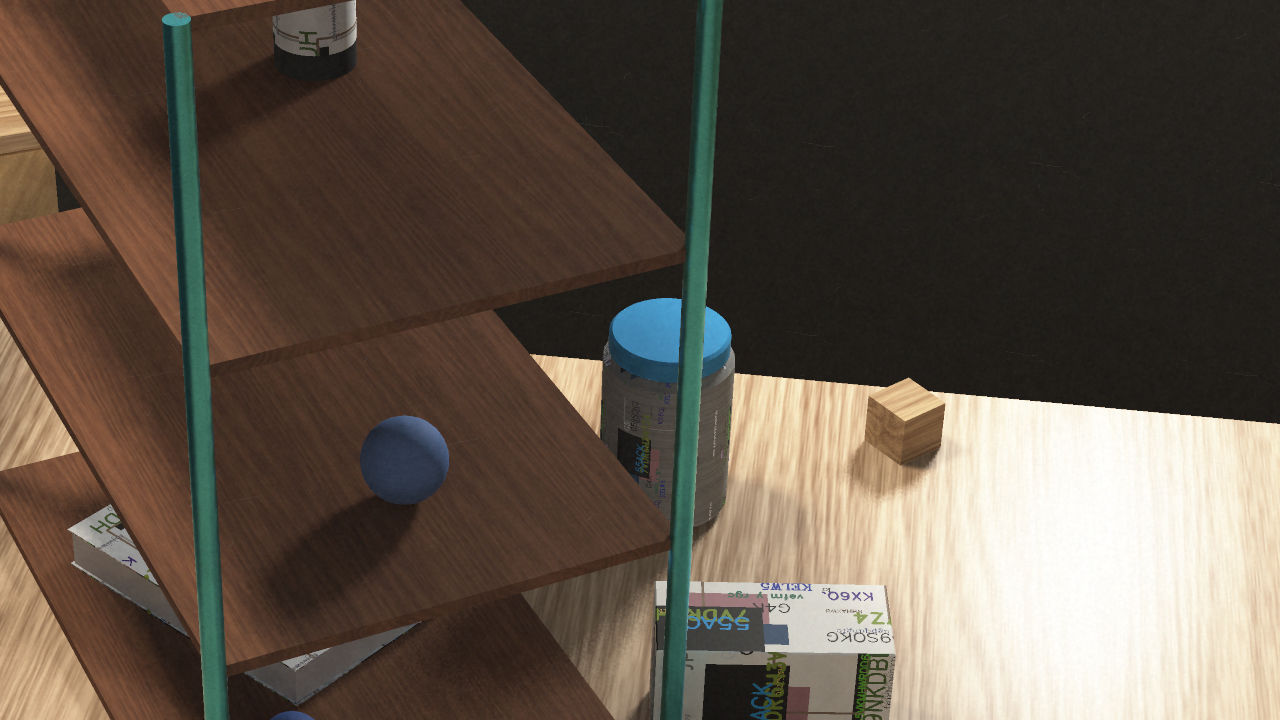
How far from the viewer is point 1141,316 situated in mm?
2363

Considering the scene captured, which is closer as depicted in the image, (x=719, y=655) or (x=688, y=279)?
(x=688, y=279)

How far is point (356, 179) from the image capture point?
1.50 metres

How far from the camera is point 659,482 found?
6.037 ft

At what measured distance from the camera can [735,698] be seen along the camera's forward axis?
5.468ft

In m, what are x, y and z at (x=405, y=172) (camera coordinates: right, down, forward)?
(-0.119, -0.095, 1.511)

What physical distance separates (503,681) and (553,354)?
73.8 cm

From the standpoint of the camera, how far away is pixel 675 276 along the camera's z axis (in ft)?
7.85

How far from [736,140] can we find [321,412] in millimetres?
745

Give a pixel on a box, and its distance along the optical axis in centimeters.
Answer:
(781, 652), 164.9 centimeters

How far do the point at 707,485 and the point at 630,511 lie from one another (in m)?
0.28

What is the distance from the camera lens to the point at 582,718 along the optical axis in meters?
1.71

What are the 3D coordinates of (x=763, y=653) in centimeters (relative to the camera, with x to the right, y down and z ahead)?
(6.8, 16.2, 164.9)

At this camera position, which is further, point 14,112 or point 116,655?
point 14,112

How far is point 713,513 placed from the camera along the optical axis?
6.144 feet

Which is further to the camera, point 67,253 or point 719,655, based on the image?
point 67,253

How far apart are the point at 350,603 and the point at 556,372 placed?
52.6 centimetres

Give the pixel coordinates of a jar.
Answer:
(653, 398)

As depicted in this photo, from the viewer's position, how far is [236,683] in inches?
67.91
